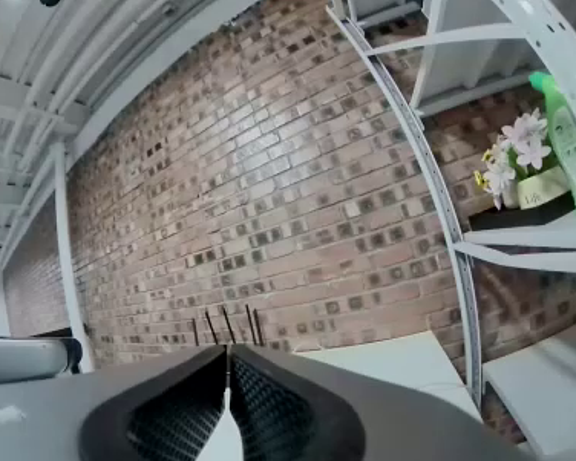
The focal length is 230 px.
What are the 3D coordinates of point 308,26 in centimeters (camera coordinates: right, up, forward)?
(12.9, 84.8, 80.8)

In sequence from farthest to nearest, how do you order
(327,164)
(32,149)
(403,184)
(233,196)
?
(32,149) → (233,196) → (327,164) → (403,184)

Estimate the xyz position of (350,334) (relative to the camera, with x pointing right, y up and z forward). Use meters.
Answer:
(0.222, -0.352, 0.766)

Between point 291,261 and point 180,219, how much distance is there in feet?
1.86

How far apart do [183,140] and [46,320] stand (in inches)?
110.87

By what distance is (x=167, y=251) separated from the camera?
102.7 centimetres

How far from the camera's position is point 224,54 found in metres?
0.93

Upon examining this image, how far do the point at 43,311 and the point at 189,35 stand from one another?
10.575 feet

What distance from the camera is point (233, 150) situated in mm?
913

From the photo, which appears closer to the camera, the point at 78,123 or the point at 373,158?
the point at 373,158

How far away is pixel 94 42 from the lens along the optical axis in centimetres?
81.3

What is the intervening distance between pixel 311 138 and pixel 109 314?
63.62 inches

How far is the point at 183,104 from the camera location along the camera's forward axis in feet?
3.29

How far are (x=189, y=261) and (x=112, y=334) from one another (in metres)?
0.95

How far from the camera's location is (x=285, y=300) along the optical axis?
0.84 m

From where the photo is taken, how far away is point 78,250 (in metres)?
1.36

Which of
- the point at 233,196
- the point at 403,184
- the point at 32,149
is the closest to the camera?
the point at 403,184

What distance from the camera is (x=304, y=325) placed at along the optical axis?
81.6 centimetres

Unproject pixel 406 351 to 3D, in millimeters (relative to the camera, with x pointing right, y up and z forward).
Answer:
(354, -340, 614)

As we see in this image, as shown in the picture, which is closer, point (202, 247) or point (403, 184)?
point (403, 184)

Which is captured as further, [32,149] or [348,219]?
[32,149]

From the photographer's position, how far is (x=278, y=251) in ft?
2.81

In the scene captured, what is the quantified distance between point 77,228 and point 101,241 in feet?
1.53
